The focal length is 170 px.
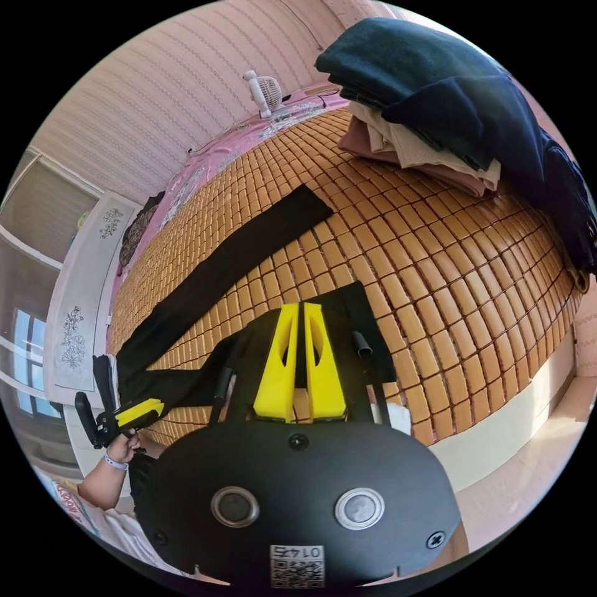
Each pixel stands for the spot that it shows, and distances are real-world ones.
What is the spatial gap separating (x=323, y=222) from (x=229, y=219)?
204 mm

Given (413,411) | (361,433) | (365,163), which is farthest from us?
(365,163)

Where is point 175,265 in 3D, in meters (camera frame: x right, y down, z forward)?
(-0.310, -0.099, 0.365)

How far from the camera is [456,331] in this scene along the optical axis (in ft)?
0.388

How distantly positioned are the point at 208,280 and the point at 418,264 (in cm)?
29.9

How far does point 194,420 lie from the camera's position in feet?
0.687

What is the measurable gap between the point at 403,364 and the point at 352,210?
18.0cm

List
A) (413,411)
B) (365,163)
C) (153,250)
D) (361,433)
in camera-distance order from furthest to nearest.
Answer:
(153,250) → (365,163) → (413,411) → (361,433)

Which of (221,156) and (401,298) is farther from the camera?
(221,156)

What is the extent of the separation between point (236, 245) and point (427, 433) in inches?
13.38

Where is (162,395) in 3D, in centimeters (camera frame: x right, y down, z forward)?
(-26.8, 17.7, 24.9)

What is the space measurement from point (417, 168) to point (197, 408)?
46.3 centimetres

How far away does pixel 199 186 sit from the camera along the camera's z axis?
1.531ft

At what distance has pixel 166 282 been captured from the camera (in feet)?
1.186

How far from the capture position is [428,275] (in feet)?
0.462

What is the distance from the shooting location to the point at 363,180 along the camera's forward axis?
7.80 inches

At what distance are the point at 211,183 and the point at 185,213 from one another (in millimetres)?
125

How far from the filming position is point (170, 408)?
0.771 feet

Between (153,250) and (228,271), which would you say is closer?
(228,271)

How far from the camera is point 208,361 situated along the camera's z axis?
0.727 feet

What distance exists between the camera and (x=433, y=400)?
4.41 inches

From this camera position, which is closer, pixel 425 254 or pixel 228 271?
pixel 425 254

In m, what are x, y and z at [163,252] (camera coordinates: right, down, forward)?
(-0.418, -0.161, 0.426)
